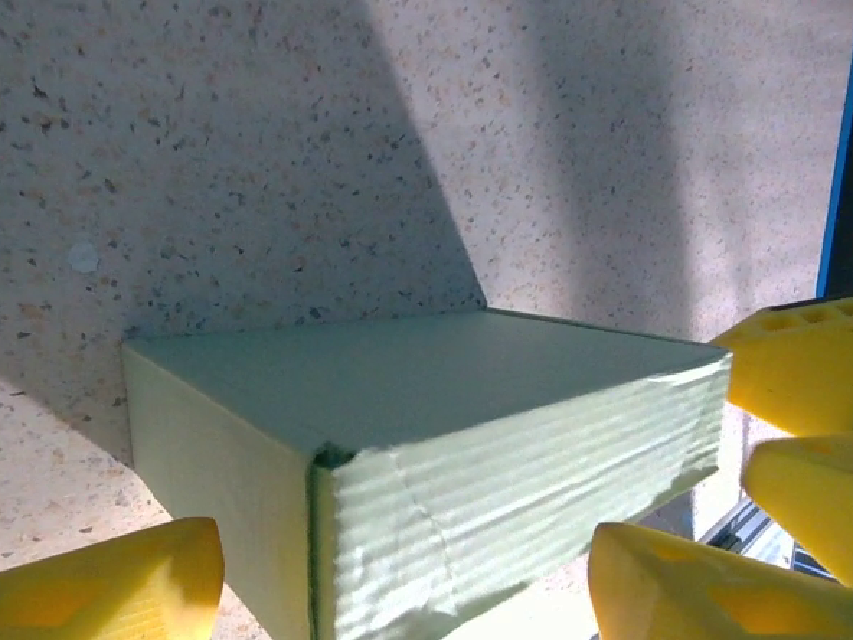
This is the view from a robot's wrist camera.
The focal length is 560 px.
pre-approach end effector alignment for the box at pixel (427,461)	right: 4 mm, up: 14 mm
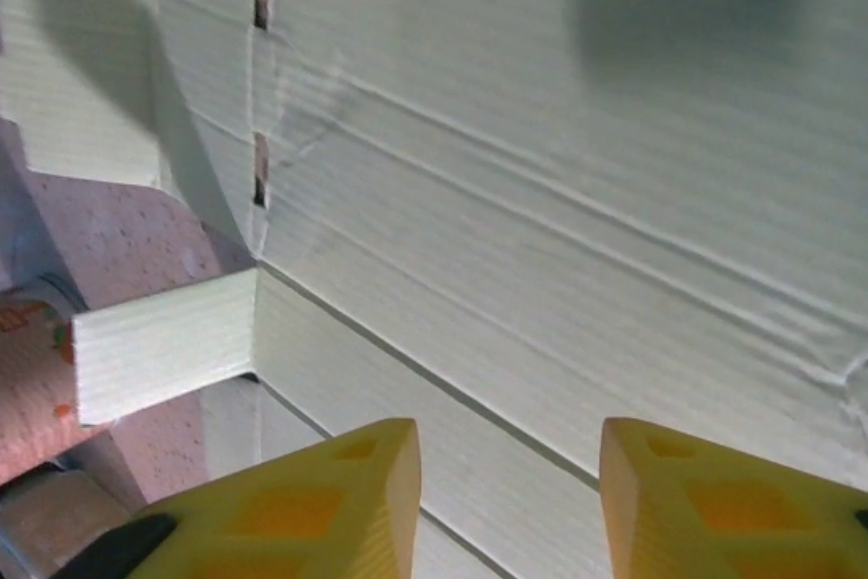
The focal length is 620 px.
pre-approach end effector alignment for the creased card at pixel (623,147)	right: 18 mm, up: 38 mm
